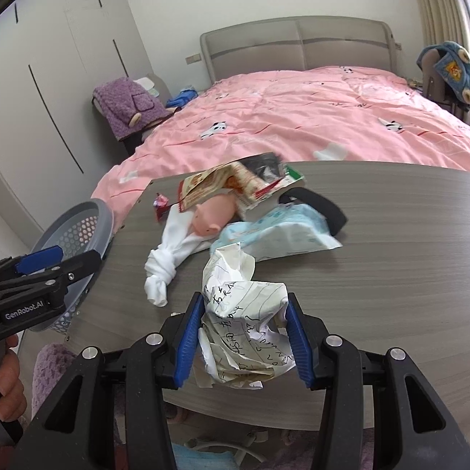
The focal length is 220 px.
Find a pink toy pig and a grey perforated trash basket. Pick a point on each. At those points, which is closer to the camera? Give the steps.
Pink toy pig: pixel (214, 213), depth ≈ 21.8 cm
Grey perforated trash basket: pixel (84, 227), depth ≈ 38.4 cm
Depths: 21.8 < 38.4
Closer to the camera: pink toy pig
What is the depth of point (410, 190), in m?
0.217
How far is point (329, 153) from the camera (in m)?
0.418
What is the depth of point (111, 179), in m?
0.631
